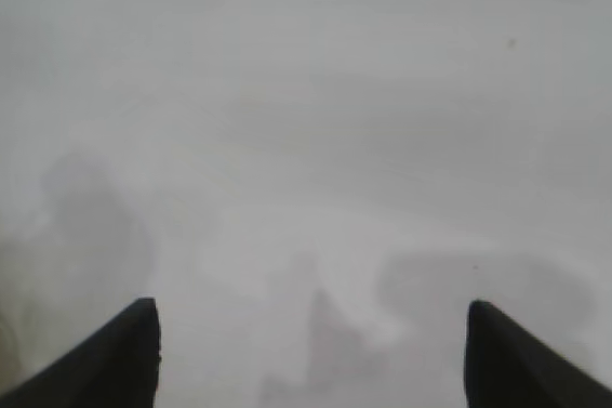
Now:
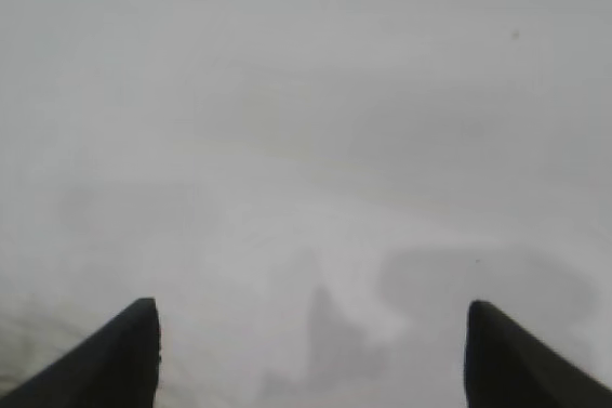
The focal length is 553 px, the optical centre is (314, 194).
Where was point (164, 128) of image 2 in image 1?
[162, 132]
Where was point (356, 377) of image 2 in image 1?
[355, 381]
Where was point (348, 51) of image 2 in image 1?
[346, 57]
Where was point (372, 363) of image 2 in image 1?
[371, 367]
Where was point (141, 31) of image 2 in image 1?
[138, 37]
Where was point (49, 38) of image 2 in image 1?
[45, 43]
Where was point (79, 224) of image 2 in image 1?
[75, 229]
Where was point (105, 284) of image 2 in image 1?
[101, 288]
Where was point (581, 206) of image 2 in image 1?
[578, 210]
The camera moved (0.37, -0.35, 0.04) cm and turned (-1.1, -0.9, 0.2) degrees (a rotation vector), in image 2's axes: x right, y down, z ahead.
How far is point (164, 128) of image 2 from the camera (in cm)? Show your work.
Match in image 1: (162, 132)
Lens distortion: small
Without the rotation = (162, 132) rotated by (1.1, 0.9, -0.2) degrees = (171, 122)
Disparity in x = 171 - 164 = 7 px, too small to triangulate
Depth: about 35.4 cm
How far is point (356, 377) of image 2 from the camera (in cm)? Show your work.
Match in image 1: (355, 381)
Lens distortion: small
Without the rotation = (355, 381) rotated by (1.1, 0.9, -0.2) degrees = (364, 369)
Disparity in x = 364 - 356 = 8 px, too small to triangulate
Depth: about 27.4 cm
